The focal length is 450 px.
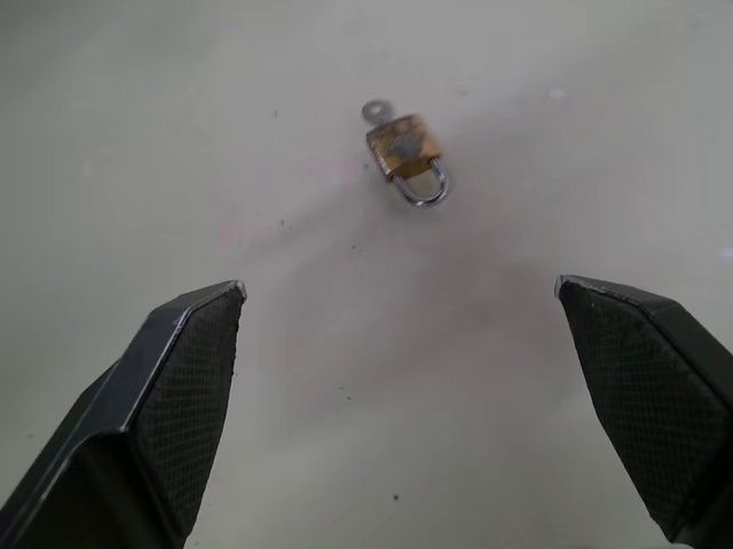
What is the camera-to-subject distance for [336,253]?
0.533 feet

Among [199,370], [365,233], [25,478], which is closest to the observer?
[25,478]

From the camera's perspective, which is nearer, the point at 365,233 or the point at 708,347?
the point at 708,347

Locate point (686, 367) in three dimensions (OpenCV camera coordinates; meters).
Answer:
(0.046, 0.013, 0.063)

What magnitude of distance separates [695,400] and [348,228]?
0.122m

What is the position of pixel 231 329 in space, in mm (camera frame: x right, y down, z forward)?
(-27, 11, 93)

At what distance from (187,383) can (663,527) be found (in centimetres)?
7.6

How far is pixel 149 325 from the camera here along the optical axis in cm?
7.1

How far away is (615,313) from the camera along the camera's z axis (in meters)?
0.079

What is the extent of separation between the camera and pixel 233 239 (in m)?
0.171

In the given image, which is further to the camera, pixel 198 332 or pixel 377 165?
pixel 377 165

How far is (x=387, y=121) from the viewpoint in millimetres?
184

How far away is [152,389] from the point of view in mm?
61

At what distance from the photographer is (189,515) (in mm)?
68

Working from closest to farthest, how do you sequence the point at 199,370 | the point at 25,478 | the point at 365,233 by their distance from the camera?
the point at 25,478
the point at 199,370
the point at 365,233

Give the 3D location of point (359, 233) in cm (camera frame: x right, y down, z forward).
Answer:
(-0.1, -1.5, 16.5)

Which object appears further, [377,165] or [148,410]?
[377,165]

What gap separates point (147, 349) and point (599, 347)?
0.261 feet

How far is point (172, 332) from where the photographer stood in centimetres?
6.9

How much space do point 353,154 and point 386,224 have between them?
35mm

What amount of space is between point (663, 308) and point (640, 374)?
0.011 m

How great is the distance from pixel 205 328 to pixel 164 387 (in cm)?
1.6

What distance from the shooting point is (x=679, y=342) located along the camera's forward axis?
0.216 ft
